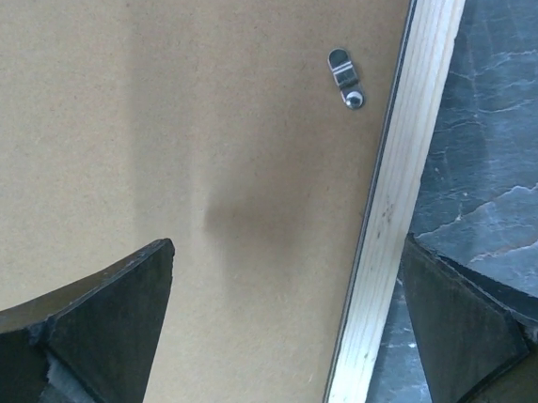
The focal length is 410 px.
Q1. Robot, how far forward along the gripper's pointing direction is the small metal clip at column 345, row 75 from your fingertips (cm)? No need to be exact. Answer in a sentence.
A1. The fingertips would come level with the small metal clip at column 345, row 75 after a forward move of 6 centimetres.

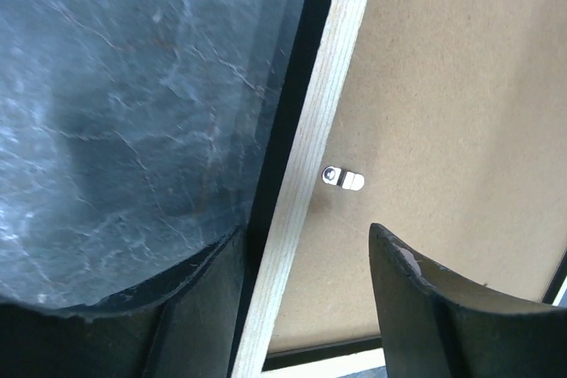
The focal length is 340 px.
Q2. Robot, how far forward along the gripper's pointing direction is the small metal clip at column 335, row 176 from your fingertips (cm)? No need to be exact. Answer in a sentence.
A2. The fingertips would come level with the small metal clip at column 335, row 176 after a forward move of 3 centimetres.

